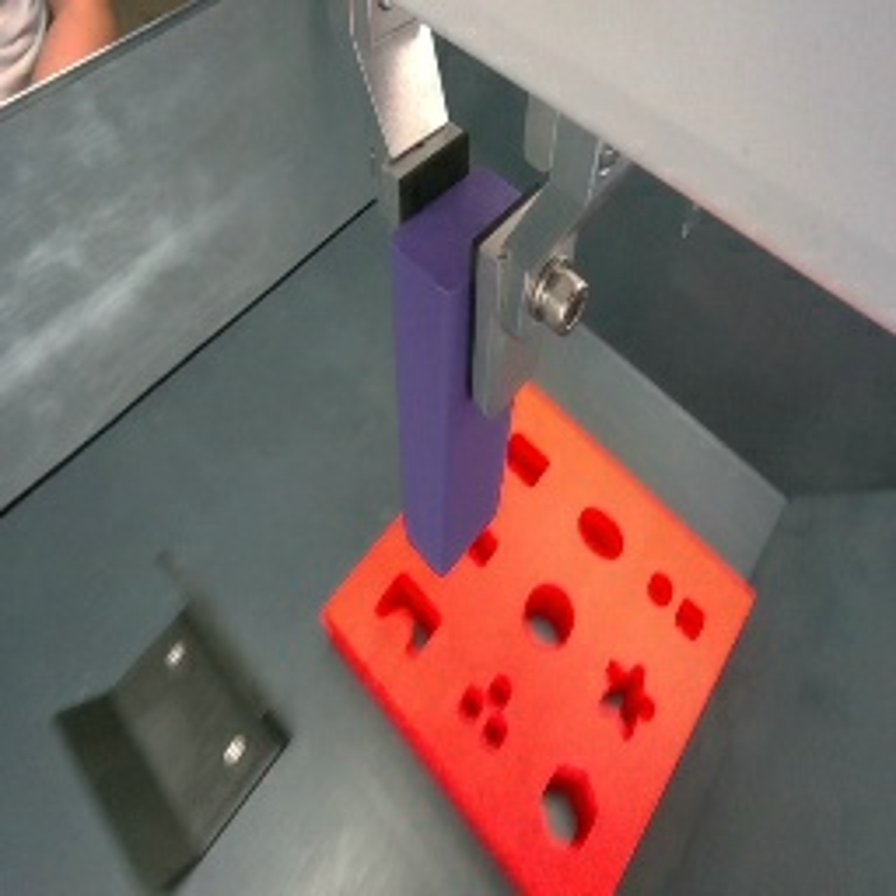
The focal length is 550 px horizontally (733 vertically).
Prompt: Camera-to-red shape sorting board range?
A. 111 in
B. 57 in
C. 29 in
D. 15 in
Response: D

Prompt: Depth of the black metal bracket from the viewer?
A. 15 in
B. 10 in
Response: A

